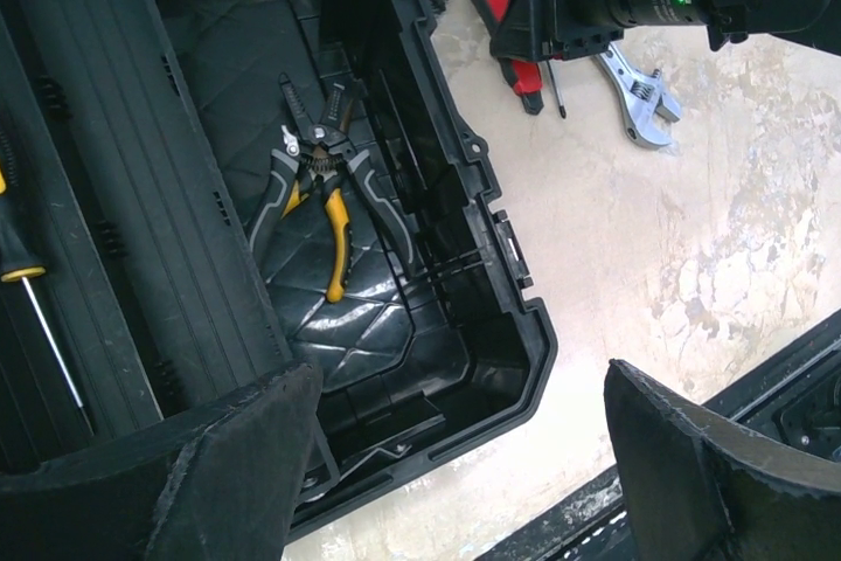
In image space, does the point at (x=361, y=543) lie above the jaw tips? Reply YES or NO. NO.
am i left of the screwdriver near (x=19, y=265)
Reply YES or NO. NO
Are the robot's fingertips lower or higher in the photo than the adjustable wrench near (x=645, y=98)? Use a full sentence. The robot's fingertips are lower in the photo.
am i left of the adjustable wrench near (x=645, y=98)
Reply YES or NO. YES
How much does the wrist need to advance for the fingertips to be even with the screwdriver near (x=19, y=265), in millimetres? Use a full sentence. The forward offset of the screwdriver near (x=19, y=265) from the gripper's fingertips along the gripper's pointing direction is 65 millimetres.
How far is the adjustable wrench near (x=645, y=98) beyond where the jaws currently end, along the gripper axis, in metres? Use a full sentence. Measured along the approach axis, the fingertips are short of the adjustable wrench near (x=645, y=98) by 0.38 metres.
